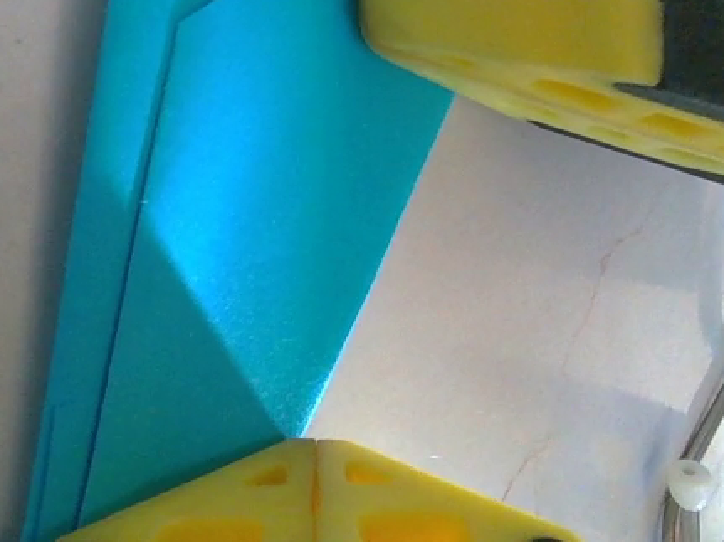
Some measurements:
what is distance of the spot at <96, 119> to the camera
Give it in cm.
6.5 cm.
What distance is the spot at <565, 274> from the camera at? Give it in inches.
6.0 in.
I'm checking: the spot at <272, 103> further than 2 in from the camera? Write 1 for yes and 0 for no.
1
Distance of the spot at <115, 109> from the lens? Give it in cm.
6.7 cm.
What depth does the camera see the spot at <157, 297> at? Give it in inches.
2.9 in.
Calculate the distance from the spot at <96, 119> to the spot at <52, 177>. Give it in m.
0.007 m.
